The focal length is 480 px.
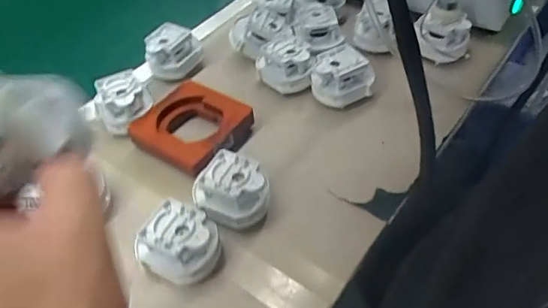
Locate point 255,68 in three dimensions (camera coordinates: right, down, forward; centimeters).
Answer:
(-2.2, -10.1, 56.8)

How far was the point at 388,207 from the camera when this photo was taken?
0.45 meters

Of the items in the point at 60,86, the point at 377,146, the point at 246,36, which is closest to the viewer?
the point at 60,86

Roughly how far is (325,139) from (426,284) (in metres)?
0.21

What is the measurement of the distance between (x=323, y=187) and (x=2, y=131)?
12.73 inches

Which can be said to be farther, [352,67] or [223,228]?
[352,67]

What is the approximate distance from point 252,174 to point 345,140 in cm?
13.4

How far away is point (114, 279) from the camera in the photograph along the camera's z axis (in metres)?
0.19

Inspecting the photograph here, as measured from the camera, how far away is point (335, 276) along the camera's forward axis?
403mm

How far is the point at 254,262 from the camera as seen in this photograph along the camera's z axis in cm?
41.6

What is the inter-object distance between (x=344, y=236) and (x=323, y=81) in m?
0.18

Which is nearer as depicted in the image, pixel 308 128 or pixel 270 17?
pixel 308 128

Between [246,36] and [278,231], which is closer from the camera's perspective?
[278,231]

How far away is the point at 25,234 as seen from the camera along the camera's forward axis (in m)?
0.19

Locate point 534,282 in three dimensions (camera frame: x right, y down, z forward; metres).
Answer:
(0.148, 0.073, 0.274)

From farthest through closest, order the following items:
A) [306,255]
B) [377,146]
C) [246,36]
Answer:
[246,36] → [377,146] → [306,255]

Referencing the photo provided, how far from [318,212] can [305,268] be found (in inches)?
2.60

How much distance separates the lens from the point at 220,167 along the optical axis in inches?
17.04

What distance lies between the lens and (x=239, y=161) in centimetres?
43.6

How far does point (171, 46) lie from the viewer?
22.25 inches

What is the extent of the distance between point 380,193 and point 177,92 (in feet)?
0.81

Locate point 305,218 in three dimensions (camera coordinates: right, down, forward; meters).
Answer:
(0.030, 0.061, 0.456)

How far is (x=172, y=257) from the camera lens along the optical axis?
0.38 meters
